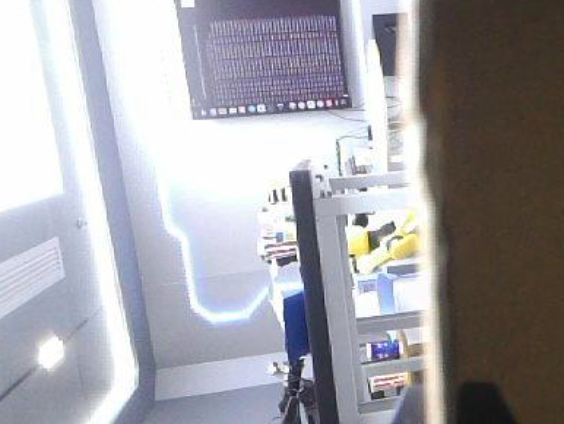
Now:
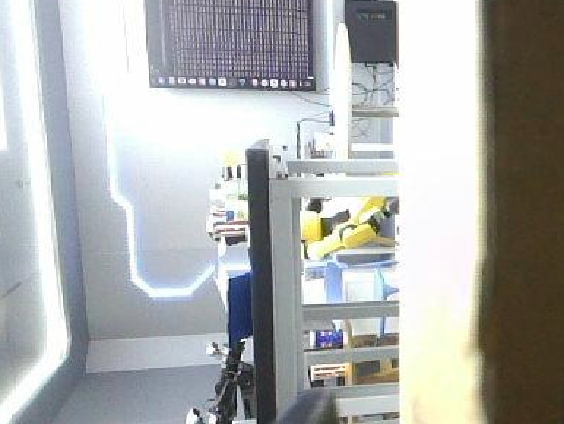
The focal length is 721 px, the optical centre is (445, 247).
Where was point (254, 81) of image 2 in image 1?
[292, 104]
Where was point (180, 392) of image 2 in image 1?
[246, 413]
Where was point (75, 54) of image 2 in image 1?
[120, 95]
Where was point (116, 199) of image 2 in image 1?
[170, 231]
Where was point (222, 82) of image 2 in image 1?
[261, 108]
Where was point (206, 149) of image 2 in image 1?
[252, 175]
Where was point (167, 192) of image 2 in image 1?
[217, 219]
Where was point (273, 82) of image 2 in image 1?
[310, 103]
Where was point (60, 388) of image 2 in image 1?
[132, 417]
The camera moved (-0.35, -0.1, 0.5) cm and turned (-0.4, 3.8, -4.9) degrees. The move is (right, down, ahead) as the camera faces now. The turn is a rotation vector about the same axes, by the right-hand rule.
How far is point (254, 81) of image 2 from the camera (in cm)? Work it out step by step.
Same point in image 1: (292, 104)
Lens distortion: small
Corrected for the turn = (292, 104) rotated by (0.4, -3.8, 4.9) degrees = (254, 82)
Parallax in y = 82 - 81 = 1 px, too small to triangulate
Estimated depth ~ 446.0 cm
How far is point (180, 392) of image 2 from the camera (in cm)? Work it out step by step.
Same point in image 1: (246, 413)
Lens distortion: small
Corrected for the turn = (246, 413) rotated by (0.4, -3.8, 4.9) degrees = (180, 391)
Parallax in y = 391 - 392 = -1 px, too small to triangulate
Estimated depth ~ 457.3 cm
